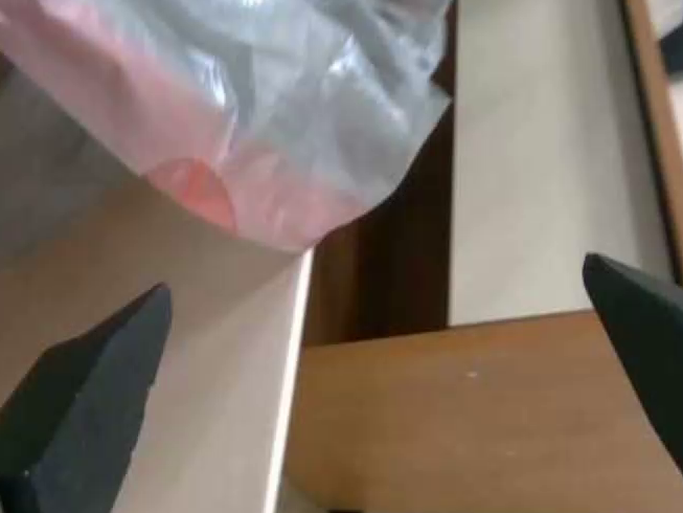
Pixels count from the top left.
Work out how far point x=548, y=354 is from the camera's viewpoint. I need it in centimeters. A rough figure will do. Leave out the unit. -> 36
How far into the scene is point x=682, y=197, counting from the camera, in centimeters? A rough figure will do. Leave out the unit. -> 32
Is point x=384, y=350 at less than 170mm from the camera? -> no
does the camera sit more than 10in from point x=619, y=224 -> yes
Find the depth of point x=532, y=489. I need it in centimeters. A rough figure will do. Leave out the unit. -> 53
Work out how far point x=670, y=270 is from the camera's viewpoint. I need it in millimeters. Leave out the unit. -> 318
